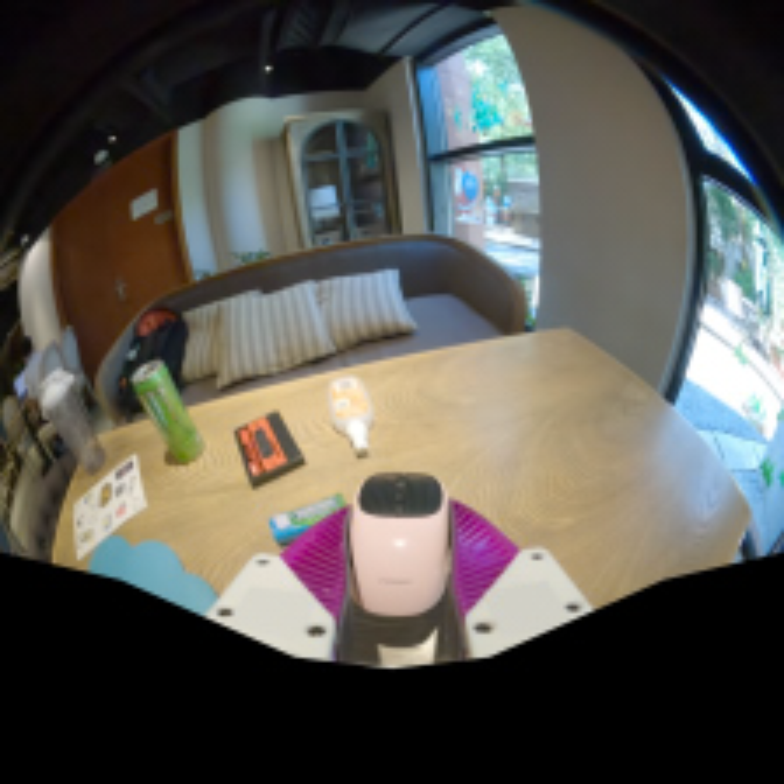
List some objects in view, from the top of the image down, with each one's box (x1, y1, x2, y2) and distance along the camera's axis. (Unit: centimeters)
glass door cabinet: [284, 112, 399, 248]; 186.0 cm
gray sofa: [94, 234, 525, 424]; 136.4 cm
striped pillow: [318, 270, 416, 350]; 114.3 cm
striped pillow: [217, 280, 336, 388]; 106.5 cm
striped pillow: [182, 301, 220, 385]; 118.5 cm
black backpack: [119, 308, 189, 416]; 111.3 cm
green can: [133, 360, 203, 466]; 30.4 cm
clear plastic bottle: [329, 378, 374, 458]; 41.6 cm
orange and black cassette: [234, 413, 304, 486]; 37.6 cm
blue and green packet: [270, 494, 346, 546]; 26.9 cm

